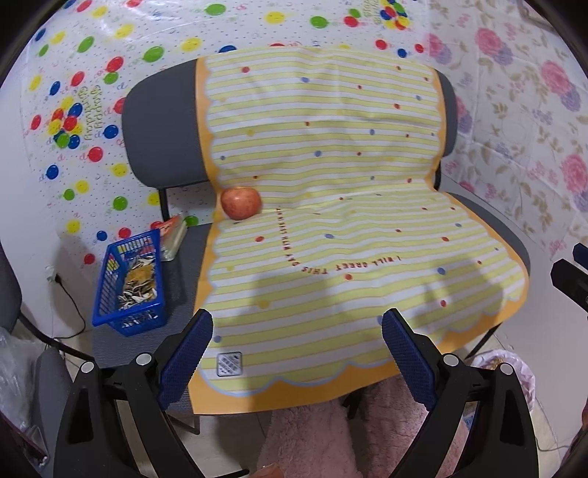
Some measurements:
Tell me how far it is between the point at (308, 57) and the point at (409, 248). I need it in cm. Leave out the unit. 41.6
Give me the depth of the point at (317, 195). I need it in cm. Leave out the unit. 49.7
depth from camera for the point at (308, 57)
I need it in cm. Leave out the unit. 33.3
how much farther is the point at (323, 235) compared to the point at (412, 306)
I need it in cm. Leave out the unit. 10.6
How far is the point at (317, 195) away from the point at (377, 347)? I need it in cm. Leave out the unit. 36.0
